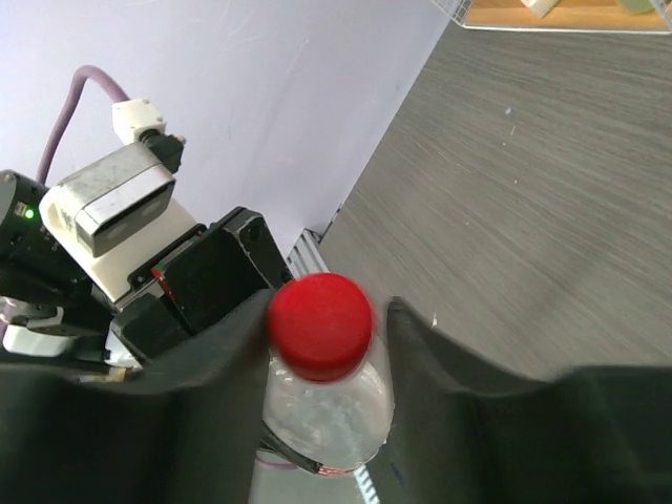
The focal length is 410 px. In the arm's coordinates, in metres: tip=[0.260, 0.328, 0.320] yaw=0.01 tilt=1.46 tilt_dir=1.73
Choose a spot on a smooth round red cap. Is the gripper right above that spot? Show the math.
Smooth round red cap: pixel (320, 314)
Going straight down, the gripper lands at: (652, 395)
Gap right in the picture: about 0.015 m (measured parallel to the ground, though from here the point appears left of the landing spot)
Gap up in the picture: about -0.013 m (measured parallel to the ground, though from here the point appears above the landing spot)
Picture right, in the arm's axes = (cos(yaw), sin(yaw)) = (cos(0.01), sin(0.01)) = (1.000, 0.010)
Picture up, in the arm's axes = (-sin(yaw), cos(yaw)) = (-0.010, 1.000)
Move = gap right * picture right + gap up * picture up = 0.015 * (1.000, 0.010) + (-0.013) * (-0.010, 1.000) = (0.015, -0.013) m
Goal = tip + move = (0.260, 0.328) + (0.015, -0.013) = (0.275, 0.315) m
Distance to move = sqrt(0.015^2 + (-0.013)^2) = 0.01985 m
Lined up (within 0.02 m)? 0.01985 < 0.02, so yes
